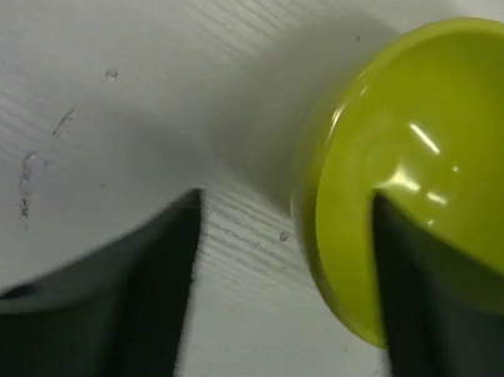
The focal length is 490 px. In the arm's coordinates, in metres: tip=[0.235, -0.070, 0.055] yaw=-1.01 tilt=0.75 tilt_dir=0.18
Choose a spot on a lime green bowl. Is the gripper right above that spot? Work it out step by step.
Lime green bowl: pixel (459, 123)
Going straight down, the gripper lands at: (246, 190)
Gap right in the image ≈ 0.079 m
Gap up in the image ≈ 0.027 m
Image right, in the arm's axes = (cos(yaw), sin(yaw)) = (cos(-1.01), sin(-1.01)) = (0.532, -0.847)
Image up, in the arm's axes = (-sin(yaw), cos(yaw)) = (0.847, 0.532)
Move = gap right × image right + gap up × image up = 0.079 × (0.532, -0.847) + 0.027 × (0.847, 0.532) = (0.065, -0.053) m
Target = tip + move = (0.235, -0.070) + (0.065, -0.053) = (0.300, -0.123) m
Distance to move = √(0.065² + (-0.053)²) = 0.084 m
Lined up (within 0.02 m)? 0.084 ≥ 0.02, so no
